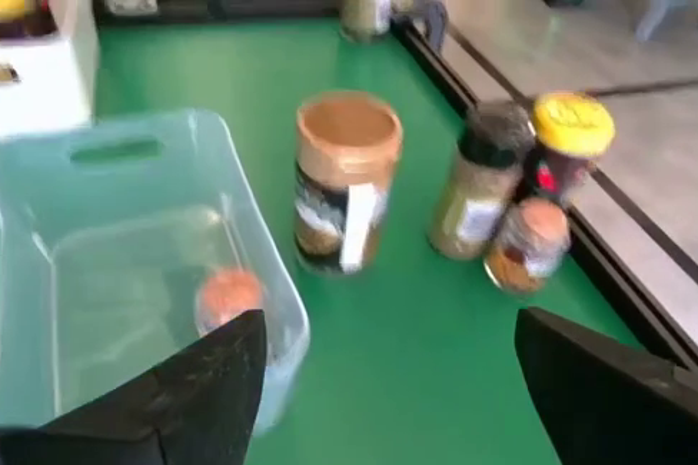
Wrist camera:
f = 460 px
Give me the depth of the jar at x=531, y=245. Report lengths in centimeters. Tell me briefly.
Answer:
In camera coordinates, the jar at x=531, y=245 has a depth of 30.8 centimeters.
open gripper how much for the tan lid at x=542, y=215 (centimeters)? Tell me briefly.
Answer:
The tan lid at x=542, y=215 is roughly 3.6 centimeters across.
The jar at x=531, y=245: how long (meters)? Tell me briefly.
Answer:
The length of the jar at x=531, y=245 is about 0.068 meters.
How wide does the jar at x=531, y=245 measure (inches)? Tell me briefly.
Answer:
The span of the jar at x=531, y=245 from edge to edge is 1.8 inches.
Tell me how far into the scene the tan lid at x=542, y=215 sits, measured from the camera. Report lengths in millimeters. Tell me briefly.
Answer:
The tan lid at x=542, y=215 appears at a camera distance of 306 millimeters.
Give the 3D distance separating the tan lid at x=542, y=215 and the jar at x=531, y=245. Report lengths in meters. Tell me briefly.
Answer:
The distance separating the tan lid at x=542, y=215 and the jar at x=531, y=245 is roughly 0.021 meters.
